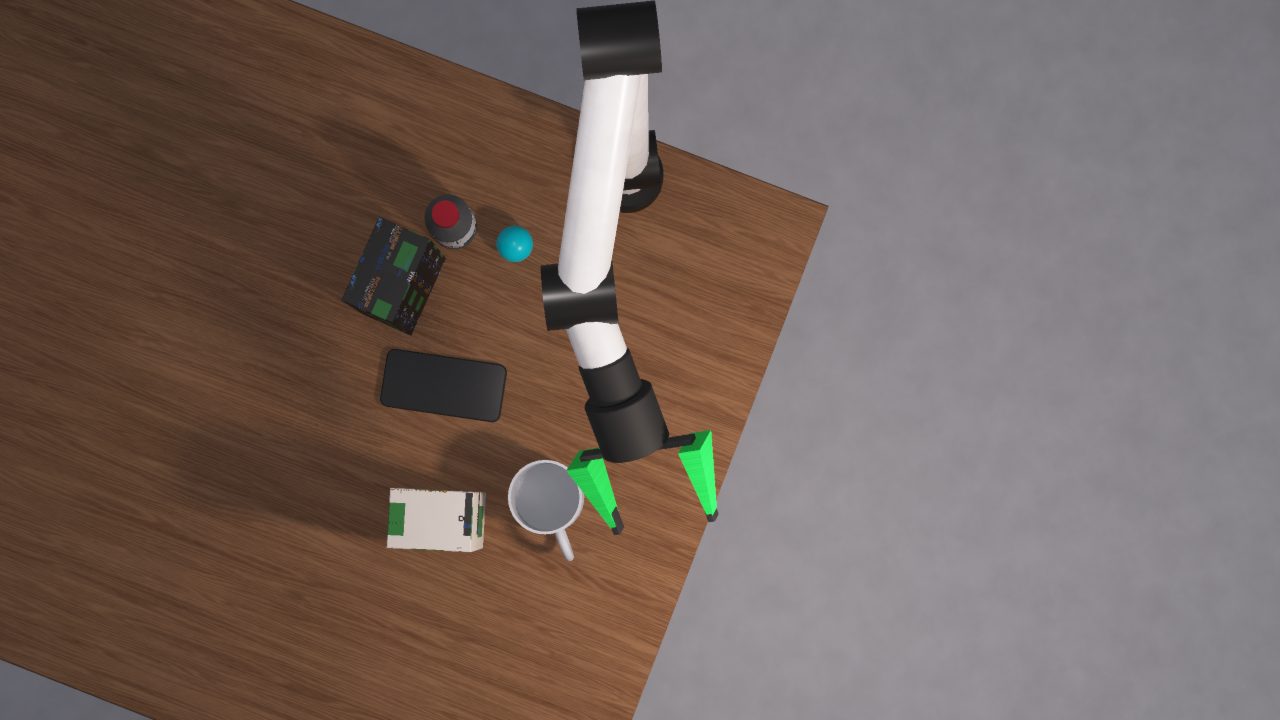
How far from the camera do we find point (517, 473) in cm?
225.8

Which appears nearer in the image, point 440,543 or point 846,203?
point 440,543

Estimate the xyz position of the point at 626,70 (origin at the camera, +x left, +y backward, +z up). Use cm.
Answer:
(1.2, -176.9, 25.7)

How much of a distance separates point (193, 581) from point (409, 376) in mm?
349

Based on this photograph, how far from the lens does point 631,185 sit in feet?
7.337

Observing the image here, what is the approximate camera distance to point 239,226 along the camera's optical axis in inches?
93.10

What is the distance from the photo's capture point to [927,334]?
312.6cm

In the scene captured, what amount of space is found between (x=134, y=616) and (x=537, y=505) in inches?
19.26

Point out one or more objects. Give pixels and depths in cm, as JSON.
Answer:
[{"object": "ball", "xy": [514, 243], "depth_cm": 232.0}]

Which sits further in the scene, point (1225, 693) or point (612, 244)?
point (1225, 693)

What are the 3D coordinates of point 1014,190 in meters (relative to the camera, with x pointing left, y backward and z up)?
(-0.590, -3.141, 0.267)

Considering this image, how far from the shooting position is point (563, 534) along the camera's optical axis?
2.266 m

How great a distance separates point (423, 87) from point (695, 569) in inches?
40.70

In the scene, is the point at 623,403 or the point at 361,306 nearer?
the point at 623,403

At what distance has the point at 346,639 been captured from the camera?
7.651ft

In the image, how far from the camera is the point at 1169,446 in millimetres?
3114

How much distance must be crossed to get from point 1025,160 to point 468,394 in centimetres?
119.4

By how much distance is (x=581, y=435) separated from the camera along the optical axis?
7.703 ft
